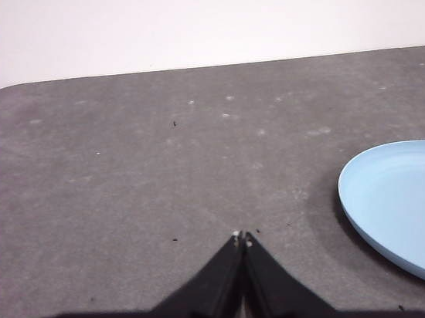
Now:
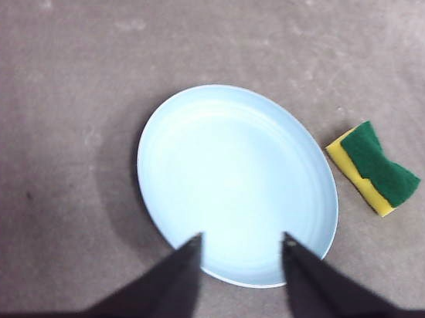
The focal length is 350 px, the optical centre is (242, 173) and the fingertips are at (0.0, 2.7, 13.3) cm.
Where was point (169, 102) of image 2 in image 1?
[360, 156]
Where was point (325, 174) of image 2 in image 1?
out of view
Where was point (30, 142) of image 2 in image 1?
[256, 200]
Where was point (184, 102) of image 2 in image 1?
[374, 157]
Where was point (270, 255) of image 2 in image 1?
out of view
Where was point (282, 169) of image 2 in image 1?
out of view
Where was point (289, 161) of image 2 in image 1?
out of view
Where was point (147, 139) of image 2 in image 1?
[345, 184]
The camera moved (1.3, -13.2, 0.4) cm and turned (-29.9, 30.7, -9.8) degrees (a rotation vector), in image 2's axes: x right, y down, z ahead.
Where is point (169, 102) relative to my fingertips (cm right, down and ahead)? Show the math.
Match in image 1: (360, 156)
Lens distortion: small
Corrected for the turn = (360, 156) rotated by (29.9, -30.7, 9.8) degrees = (186, -43)
Parallax in y = -43 - 102 = -145 px
Pixels from centre = -43 - 173 = -216 px
Depth = (focal length * move down - pixels from centre * move ahead) / parallax = (350 * (-13.2) - (-216) * 0.4) / (-145) = (-4620 - (-86.4)) / (-145) = -4533.6 / (-145) = 31.3 cm
Right of the camera = (x - centre x) * depth / focal length = (169 - 242) * 31.3 / 350 = -6.5 cm
Down from the camera = (y - centre y) * depth / focal length = (102 - 173) * 31.3 / 350 = -6.3 cm
From the fingertips = (right, down, depth) - fingertips = (-6.5, -6.3, 31.3) - (0.0, 2.7, 13.3) = (-6.5, -9.0, 18.0) cm
Would closing now pinch that exact spot? no
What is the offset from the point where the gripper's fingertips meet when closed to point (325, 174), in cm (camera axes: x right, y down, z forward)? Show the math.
Match in image 1: out of view, so can't triangulate
Depth ≈ 36.8 cm
Right of the camera = (x - centre x) * depth / focal length = (325 - 242) * 36.8 / 350 = 8.7 cm
Down from the camera = (y - centre y) * depth / focal length = (174 - 173) * 36.8 / 350 = 0.1 cm
From the fingertips = (right, down, depth) - fingertips = (8.7, 0.1, 36.8) - (0.0, 2.7, 13.3) = (8.7, -2.6, 23.5) cm
Would closing now pinch that exact spot? no
